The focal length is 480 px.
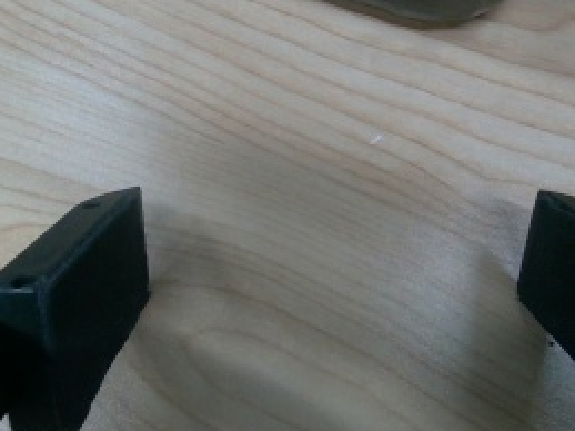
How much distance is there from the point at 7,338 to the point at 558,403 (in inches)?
3.71

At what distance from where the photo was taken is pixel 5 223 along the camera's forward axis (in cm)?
10.9

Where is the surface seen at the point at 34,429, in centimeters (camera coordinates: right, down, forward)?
(-3.4, 2.8, 6.4)

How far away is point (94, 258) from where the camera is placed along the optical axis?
7.1 centimetres

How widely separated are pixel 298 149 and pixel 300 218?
0.060 feet

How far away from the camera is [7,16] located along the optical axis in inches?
5.41

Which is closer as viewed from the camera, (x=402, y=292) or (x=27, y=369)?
(x=27, y=369)

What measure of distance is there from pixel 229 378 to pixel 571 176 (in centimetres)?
9.1

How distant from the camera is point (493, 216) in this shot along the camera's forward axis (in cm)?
10.9

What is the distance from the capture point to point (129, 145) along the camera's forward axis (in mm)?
118

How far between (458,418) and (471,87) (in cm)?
8.1

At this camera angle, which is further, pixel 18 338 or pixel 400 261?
pixel 400 261

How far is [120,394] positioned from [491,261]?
3.17 inches

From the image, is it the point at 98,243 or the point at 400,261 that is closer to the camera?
the point at 98,243

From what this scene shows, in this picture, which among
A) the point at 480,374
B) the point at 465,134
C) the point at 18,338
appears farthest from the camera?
the point at 465,134

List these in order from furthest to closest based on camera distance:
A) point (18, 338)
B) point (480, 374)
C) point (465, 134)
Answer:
point (465, 134) → point (480, 374) → point (18, 338)

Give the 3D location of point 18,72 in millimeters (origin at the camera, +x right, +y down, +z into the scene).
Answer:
(-73, -39, 128)

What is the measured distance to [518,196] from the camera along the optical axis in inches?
4.38

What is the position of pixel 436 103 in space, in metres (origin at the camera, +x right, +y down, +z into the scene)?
(0.038, -0.029, 0.123)

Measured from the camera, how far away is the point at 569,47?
0.13 m

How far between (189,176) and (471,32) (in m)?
0.09

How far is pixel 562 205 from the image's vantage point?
0.265 ft

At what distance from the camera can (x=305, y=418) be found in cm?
9.1
